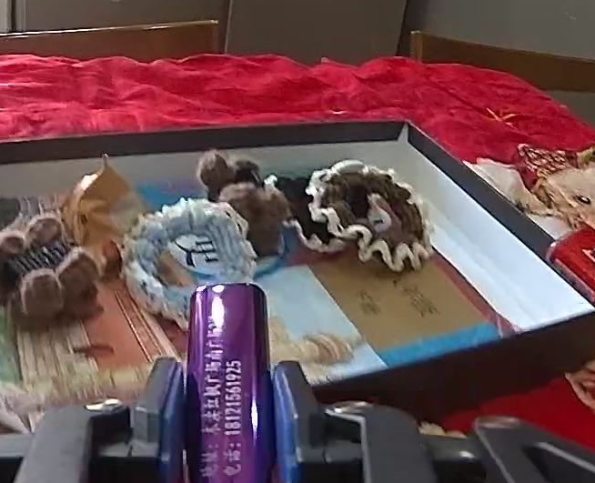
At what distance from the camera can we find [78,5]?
4.217 feet

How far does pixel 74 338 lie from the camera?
28.5 centimetres

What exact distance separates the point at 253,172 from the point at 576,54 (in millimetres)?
1117

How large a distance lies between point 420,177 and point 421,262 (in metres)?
0.091

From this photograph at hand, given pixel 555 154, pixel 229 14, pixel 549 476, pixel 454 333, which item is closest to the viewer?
pixel 549 476

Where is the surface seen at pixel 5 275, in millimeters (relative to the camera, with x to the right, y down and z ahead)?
(-128, 16, 279)

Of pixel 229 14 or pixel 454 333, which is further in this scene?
pixel 229 14

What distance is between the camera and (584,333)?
30.9 cm

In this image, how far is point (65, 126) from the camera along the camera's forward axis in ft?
1.488

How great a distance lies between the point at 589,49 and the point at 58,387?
1.249m

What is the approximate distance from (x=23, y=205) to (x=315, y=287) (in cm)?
16.9

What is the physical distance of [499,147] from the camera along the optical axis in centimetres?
54.9

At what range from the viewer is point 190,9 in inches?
54.45

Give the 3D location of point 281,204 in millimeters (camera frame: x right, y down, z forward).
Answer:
(-8, -19, 341)

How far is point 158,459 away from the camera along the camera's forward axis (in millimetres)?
98

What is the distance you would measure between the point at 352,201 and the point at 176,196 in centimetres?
10.3

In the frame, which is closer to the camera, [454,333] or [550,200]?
[454,333]

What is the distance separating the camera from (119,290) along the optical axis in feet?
1.042

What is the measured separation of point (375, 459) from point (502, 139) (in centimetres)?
52.5

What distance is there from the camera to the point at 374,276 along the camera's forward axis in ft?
1.193

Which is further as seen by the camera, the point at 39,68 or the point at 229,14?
the point at 229,14

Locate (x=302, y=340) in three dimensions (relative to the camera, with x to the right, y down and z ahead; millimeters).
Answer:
(3, 46, 313)

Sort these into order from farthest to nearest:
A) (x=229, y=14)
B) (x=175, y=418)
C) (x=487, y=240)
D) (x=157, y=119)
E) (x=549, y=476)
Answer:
(x=229, y=14) > (x=157, y=119) > (x=487, y=240) > (x=175, y=418) > (x=549, y=476)
